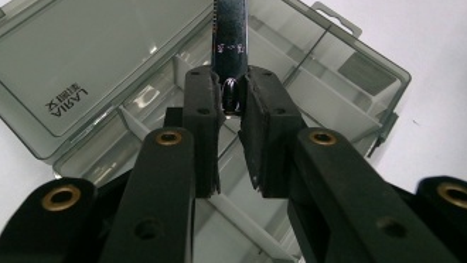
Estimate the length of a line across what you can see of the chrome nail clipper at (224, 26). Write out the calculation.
True span ≈ 1.3 cm
Edge pixels: (212, 26), (246, 26)
Span in pixels = 246 − 212 = 34 px
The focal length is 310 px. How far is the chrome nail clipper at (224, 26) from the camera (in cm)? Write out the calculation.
Distance from the camera = focal length × true span ÷ span in pixels = 310 × 1.3 ÷ 34 = 11.9 cm
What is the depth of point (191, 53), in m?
0.24
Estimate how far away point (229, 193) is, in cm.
20.3
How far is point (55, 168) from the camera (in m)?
0.16
